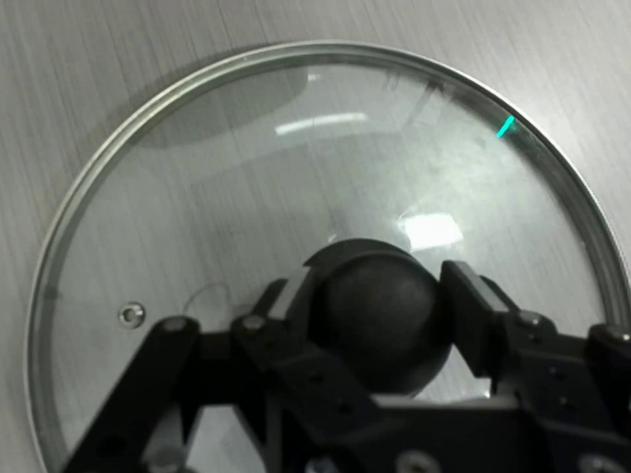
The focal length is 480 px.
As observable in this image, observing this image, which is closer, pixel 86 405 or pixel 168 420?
pixel 168 420

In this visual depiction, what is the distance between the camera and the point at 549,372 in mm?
96

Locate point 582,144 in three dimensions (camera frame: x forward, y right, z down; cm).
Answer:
(24.1, 12.8, -4.4)

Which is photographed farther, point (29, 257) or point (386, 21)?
point (386, 21)

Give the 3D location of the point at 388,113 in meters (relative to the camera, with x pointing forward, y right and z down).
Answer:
(0.229, 0.034, -0.058)

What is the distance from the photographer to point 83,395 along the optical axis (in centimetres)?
18.9

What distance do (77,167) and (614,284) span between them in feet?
0.804

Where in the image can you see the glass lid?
(233, 190)

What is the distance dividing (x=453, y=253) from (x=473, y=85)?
0.264 ft

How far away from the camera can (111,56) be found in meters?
0.217

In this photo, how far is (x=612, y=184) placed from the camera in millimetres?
238

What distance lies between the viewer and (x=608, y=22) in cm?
25.7

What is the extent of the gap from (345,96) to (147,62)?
9.3 cm

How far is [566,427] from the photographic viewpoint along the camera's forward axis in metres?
0.080

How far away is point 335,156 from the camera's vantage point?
22.3 centimetres

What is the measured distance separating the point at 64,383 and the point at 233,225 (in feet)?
0.309

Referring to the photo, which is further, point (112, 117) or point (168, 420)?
point (112, 117)

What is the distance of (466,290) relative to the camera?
15.0cm
